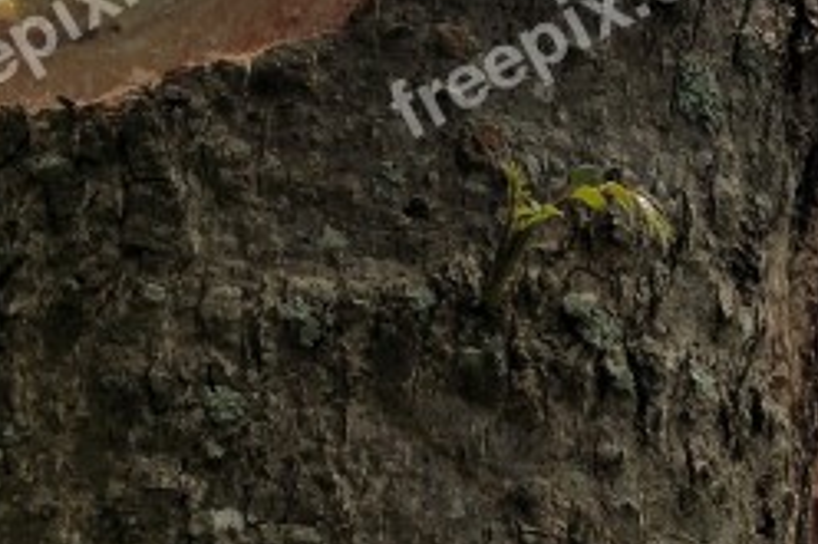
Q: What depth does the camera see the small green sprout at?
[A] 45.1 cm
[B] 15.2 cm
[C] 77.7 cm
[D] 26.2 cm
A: C
